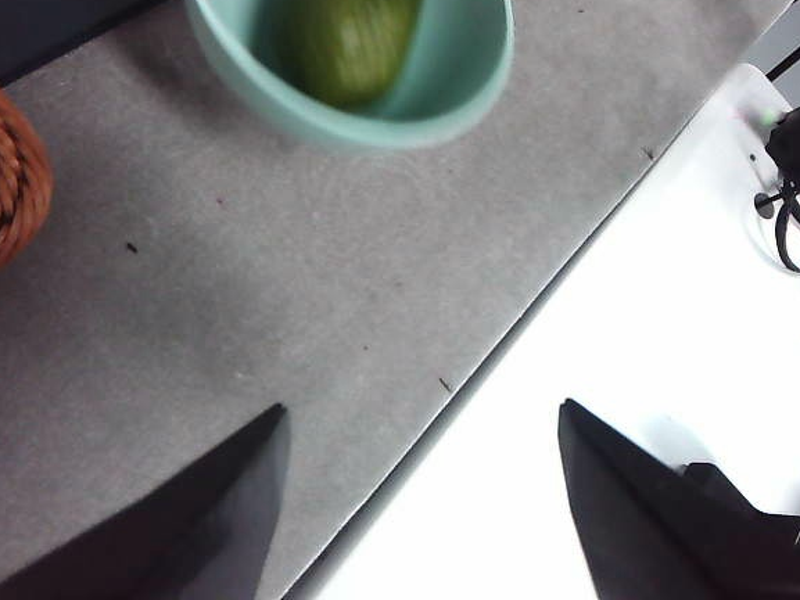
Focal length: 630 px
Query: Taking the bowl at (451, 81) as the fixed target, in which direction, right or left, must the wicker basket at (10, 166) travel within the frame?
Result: Right.
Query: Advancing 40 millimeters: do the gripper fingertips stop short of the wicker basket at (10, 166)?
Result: Yes.
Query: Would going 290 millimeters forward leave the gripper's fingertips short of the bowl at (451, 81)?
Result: No.
